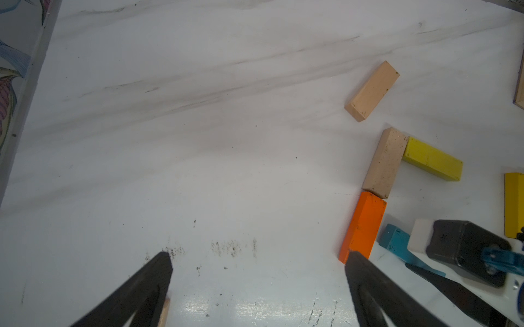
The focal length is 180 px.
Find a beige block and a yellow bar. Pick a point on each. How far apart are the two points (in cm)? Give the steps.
Beige block: at (379, 181), depth ≈ 23.5 cm
Yellow bar: at (423, 156), depth ≈ 24.9 cm
Difference in the image plane ≈ 7.5 cm
Depth difference = 24.9 − 23.5 = 1.4 cm
Total distance = √(difference in the image plane² + depth difference²) = √(7.5² + 1.4²) = 7.6 cm
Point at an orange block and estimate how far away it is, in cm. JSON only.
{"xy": [364, 225], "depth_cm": 22.6}
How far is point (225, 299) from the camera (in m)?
0.208
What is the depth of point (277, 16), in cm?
26.2
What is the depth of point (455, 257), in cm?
13.2
